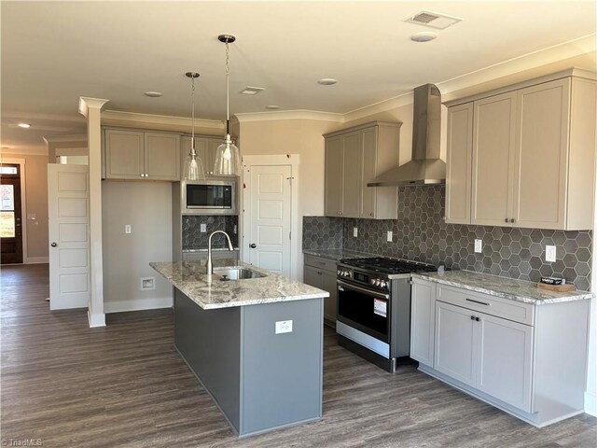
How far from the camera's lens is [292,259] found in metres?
6.15

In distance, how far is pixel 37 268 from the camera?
10641mm

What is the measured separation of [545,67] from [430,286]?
6.54 ft

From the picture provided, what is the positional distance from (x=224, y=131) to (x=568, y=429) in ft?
17.8

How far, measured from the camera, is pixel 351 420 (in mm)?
3293

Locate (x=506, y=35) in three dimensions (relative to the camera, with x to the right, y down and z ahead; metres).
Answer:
(1.49, -1.34, 3.25)

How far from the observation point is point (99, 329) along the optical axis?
18.2ft

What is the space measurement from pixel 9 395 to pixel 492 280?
4.04m

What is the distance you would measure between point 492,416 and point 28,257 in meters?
11.5

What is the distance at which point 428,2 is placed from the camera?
8.99 ft

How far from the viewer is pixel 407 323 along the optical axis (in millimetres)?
4238

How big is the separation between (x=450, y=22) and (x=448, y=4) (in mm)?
298

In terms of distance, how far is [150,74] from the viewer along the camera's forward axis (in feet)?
14.2

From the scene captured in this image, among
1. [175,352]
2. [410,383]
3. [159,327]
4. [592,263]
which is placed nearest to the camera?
[592,263]

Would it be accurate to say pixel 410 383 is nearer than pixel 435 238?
Yes

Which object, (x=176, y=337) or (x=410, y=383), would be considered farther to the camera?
(x=176, y=337)

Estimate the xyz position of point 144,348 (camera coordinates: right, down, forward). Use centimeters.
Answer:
(-165, 133, 486)

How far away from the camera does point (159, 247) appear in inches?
265

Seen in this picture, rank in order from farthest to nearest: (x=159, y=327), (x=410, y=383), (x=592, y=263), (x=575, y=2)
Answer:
(x=159, y=327) → (x=410, y=383) → (x=592, y=263) → (x=575, y=2)

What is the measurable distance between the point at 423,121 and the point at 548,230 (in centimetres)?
169

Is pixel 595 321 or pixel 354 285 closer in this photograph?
pixel 595 321

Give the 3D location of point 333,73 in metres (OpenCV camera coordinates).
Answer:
(0.33, -1.41, 4.27)

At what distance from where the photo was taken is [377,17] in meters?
2.97
